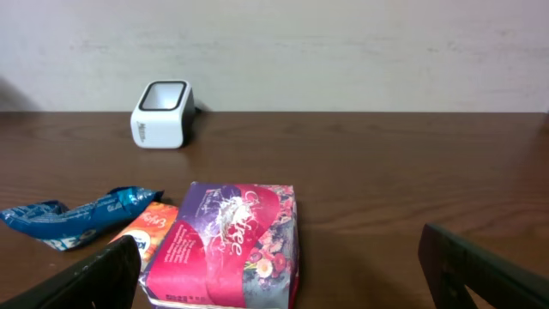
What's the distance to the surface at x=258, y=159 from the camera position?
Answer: 45.0 centimeters
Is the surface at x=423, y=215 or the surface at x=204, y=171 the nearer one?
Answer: The surface at x=423, y=215
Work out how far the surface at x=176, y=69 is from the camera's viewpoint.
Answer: 56.2 centimeters
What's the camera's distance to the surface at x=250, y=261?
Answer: 22.1 centimeters
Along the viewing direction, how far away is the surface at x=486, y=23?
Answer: 48.1 centimeters
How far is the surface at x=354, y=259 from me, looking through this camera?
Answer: 28.5 centimeters
